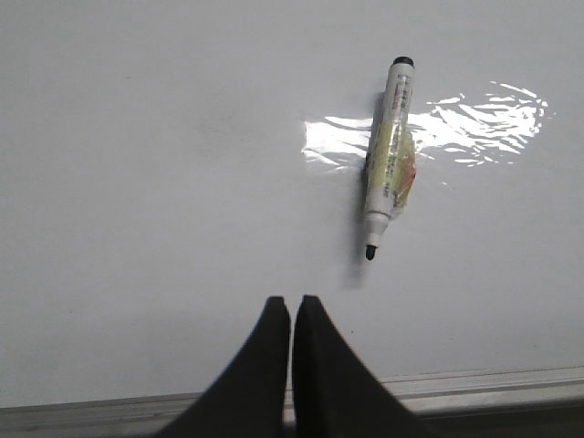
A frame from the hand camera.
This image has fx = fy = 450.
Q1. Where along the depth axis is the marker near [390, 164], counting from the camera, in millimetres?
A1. It's 253mm away.

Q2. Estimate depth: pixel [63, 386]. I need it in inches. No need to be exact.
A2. Around 9in.

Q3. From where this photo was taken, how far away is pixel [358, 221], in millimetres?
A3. The camera is 269mm from pixel [358, 221].

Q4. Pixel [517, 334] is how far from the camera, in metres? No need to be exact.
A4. It's roughly 0.25m from the lens.

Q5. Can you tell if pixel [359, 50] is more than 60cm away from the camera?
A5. No

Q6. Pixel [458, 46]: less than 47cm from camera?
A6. Yes

